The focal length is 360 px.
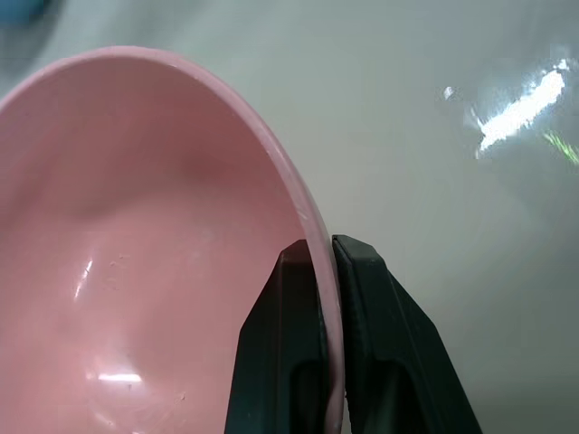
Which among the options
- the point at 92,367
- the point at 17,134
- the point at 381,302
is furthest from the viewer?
the point at 92,367

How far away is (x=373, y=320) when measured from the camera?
62 millimetres

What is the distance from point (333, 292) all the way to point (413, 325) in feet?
0.05

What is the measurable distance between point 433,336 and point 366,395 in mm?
16

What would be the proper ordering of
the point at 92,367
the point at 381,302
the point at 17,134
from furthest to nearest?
the point at 92,367 → the point at 17,134 → the point at 381,302

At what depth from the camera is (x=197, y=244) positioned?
0.423ft

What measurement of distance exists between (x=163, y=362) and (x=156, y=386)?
0.034 ft

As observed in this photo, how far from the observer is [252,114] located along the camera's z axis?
7.4cm

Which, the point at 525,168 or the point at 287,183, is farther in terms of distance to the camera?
the point at 525,168

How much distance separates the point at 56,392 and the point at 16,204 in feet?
0.25

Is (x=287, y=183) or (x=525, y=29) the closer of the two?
(x=287, y=183)

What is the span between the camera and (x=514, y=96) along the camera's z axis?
0.12 m

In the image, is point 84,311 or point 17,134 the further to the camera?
point 84,311

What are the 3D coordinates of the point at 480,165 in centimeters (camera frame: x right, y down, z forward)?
(6.8, -1.9, 12.7)

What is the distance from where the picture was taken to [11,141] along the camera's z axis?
11.5 cm

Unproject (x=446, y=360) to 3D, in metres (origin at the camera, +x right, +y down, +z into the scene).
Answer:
(0.027, 0.024, 0.060)

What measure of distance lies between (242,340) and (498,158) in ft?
0.36

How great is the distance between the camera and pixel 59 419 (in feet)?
0.46

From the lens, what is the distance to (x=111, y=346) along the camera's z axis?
0.14 meters

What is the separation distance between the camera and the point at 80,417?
139mm

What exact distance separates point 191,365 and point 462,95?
0.14m

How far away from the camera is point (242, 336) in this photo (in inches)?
2.51

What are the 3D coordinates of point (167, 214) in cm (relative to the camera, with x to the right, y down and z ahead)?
(-4.5, -0.1, 13.2)
